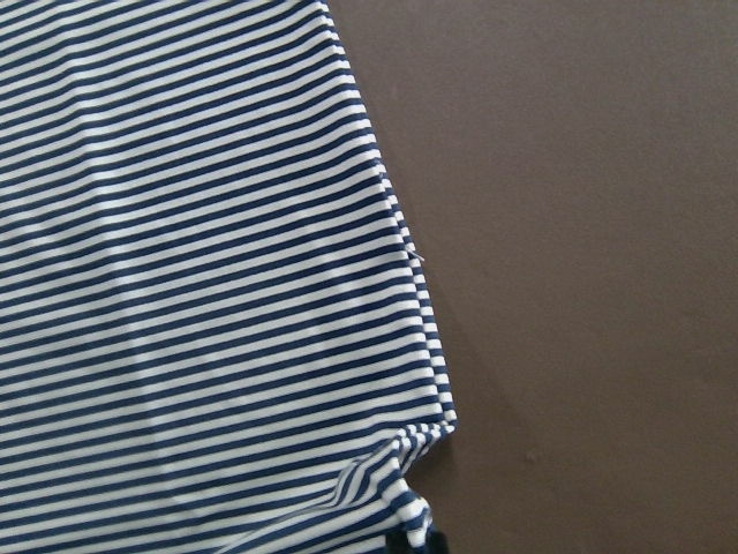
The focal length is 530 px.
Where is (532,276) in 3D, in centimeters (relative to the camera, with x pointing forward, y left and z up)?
(19.5, -5.9, 0.0)

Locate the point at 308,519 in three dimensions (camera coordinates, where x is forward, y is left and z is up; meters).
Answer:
(0.179, 0.021, -0.082)

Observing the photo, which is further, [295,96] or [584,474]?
[295,96]

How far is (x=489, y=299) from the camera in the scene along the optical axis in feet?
0.643

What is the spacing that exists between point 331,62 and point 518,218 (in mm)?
93

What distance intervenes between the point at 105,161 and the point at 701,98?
229mm

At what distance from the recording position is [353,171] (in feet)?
0.665

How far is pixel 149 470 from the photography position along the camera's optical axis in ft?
0.673

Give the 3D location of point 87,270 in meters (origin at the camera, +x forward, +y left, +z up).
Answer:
(0.214, 0.114, 0.002)

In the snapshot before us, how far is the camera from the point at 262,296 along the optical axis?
206 mm

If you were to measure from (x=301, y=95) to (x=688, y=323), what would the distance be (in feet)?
0.543

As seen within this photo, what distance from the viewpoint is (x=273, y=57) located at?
0.211m

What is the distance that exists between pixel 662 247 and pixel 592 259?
2.4 centimetres

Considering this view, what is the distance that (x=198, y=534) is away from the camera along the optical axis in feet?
0.658

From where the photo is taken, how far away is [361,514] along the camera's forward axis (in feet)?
0.548

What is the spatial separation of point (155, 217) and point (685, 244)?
19.9 centimetres

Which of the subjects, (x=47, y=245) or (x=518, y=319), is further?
(x=47, y=245)

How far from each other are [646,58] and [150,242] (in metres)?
0.201

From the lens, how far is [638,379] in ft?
0.615

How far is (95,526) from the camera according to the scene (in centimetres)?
20.6
